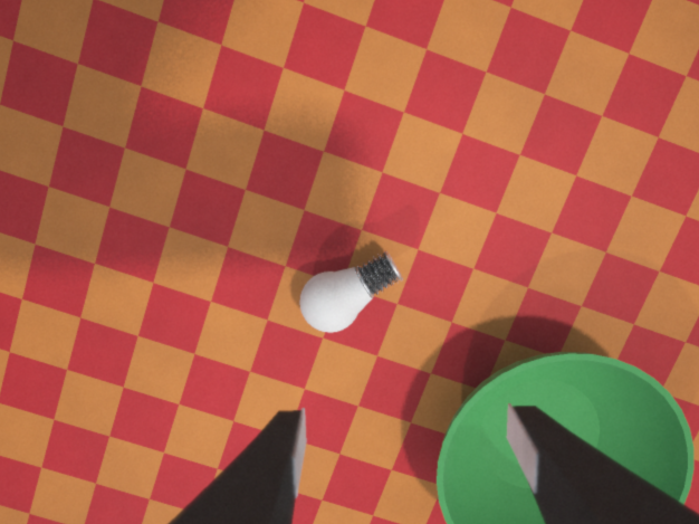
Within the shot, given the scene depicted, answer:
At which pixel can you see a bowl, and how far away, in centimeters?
(584,406), 27.1 centimeters

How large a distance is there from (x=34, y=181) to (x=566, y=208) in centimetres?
25.7

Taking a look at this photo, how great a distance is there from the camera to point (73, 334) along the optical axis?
266mm

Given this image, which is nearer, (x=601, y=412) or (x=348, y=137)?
(x=348, y=137)

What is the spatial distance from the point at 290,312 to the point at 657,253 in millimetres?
185

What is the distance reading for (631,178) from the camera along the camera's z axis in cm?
24.8

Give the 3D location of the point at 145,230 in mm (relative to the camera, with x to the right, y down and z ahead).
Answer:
(-99, -15, 254)

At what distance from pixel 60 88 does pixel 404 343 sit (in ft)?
0.669

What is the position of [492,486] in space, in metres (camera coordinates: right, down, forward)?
(0.076, 0.119, 0.277)

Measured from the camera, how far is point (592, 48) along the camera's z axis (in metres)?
0.235

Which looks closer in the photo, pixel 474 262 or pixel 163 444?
pixel 474 262

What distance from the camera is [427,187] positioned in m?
0.249

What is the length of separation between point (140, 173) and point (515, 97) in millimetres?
181

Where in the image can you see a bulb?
(345, 293)

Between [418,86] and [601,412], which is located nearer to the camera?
[418,86]

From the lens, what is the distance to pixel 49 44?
234 millimetres

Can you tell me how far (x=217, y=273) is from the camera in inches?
10.18

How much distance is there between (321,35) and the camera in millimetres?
233

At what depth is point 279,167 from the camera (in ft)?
0.810
